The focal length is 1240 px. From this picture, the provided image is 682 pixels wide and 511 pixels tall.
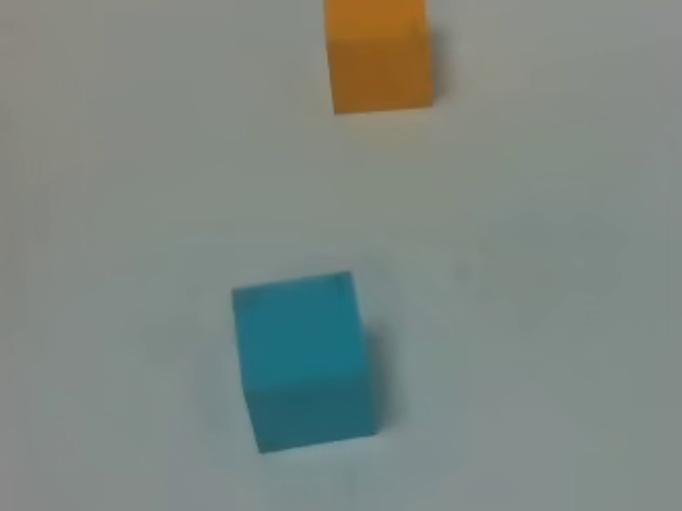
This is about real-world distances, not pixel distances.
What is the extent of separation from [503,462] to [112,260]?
0.171 m

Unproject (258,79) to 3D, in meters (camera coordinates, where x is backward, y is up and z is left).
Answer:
(-0.534, 0.075, 0.035)

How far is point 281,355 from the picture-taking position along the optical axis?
386 millimetres

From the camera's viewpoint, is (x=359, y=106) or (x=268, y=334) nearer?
(x=268, y=334)

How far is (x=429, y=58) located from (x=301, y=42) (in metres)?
0.078

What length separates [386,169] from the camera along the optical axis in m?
0.490

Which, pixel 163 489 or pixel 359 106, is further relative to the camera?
pixel 359 106

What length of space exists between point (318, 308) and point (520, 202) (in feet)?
0.368

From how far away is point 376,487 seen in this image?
1.297ft

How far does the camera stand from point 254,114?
519mm

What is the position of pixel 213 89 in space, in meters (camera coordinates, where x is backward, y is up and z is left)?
(-0.533, 0.070, 0.054)

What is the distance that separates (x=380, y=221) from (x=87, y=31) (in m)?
0.181

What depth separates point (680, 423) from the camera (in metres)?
0.399

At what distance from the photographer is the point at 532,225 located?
46.3 cm

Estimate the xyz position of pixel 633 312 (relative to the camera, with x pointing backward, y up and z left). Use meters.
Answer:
(-0.432, -0.020, -0.102)

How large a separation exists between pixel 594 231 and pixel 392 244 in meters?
0.075

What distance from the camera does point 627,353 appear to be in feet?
1.378

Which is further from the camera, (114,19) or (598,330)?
(114,19)

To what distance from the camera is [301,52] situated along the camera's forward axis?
54.2cm

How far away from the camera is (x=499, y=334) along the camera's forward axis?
43.1 centimetres

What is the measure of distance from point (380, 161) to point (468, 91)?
0.174 ft
